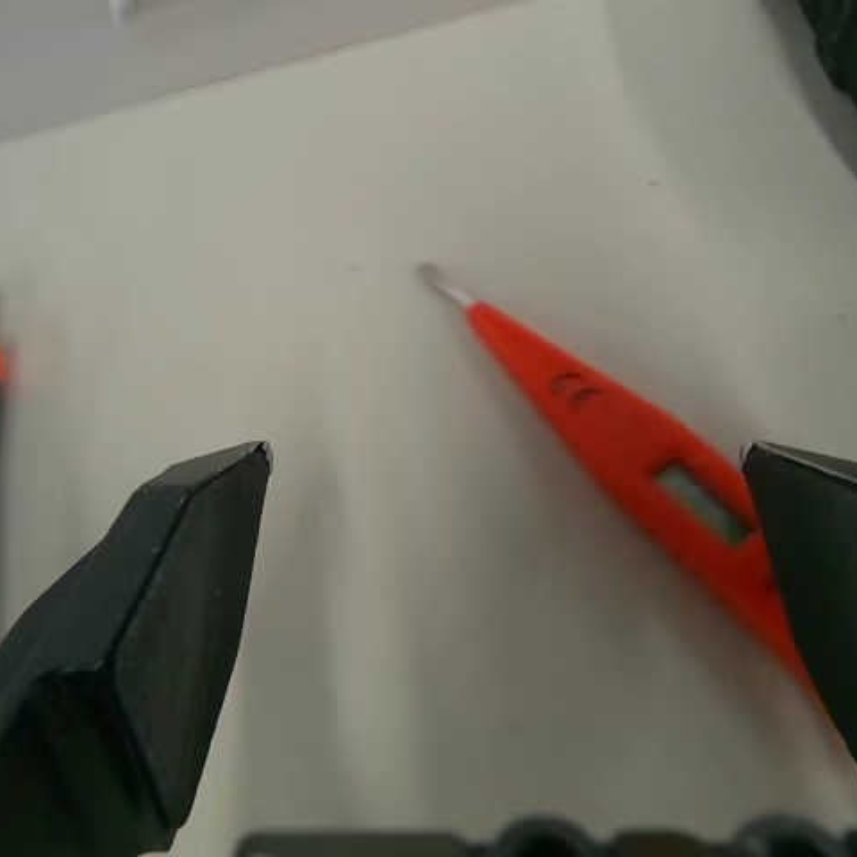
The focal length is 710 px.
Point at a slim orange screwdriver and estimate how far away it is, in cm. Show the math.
Pixel: (679, 490)
Edge pixels: (601, 487), (673, 417)
Apparent size = √((673 − 601)² + (487 − 417)²) = 100 px
True size ≈ 1.7 cm
Distance from the camera = focal length × true size / apparent size = 710 × 1.7 / 100 = 12.1 cm
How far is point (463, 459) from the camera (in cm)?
13.1
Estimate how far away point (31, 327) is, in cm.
17.1
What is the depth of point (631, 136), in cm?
16.1
